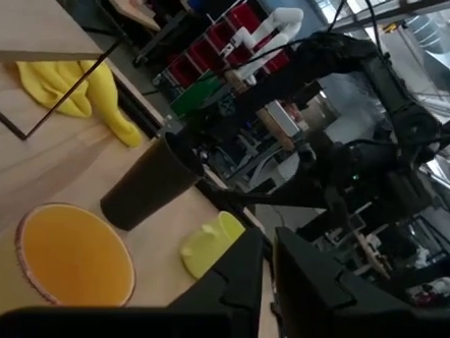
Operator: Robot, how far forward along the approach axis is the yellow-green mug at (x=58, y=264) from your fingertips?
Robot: ~10.8 centimeters.
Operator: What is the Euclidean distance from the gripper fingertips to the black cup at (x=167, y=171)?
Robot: ~30.9 centimeters.
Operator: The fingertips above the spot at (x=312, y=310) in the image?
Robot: Yes.
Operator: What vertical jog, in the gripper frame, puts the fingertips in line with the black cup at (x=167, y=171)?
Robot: Down 6.4 centimeters.
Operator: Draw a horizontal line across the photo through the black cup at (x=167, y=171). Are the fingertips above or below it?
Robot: Below.
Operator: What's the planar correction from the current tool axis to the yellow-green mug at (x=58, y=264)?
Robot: Left 14.3 centimeters, then down 7.9 centimeters.
